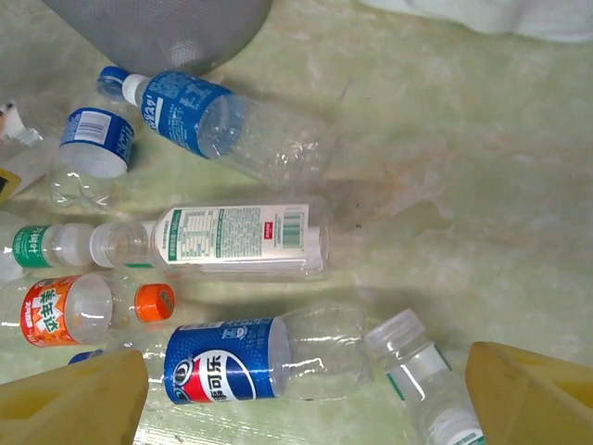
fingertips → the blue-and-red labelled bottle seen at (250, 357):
16.0 centimetres
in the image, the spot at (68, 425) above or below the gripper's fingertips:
Below
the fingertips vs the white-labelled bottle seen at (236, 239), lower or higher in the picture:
Lower
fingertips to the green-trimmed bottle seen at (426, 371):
16.6 centimetres
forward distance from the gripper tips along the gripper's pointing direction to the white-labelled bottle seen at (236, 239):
15.9 centimetres
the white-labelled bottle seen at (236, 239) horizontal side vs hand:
Left
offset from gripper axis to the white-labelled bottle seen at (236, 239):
Left by 4.6 centimetres, down by 4.6 centimetres
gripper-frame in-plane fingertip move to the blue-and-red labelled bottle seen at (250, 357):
Left by 3.4 centimetres, down by 11.0 centimetres
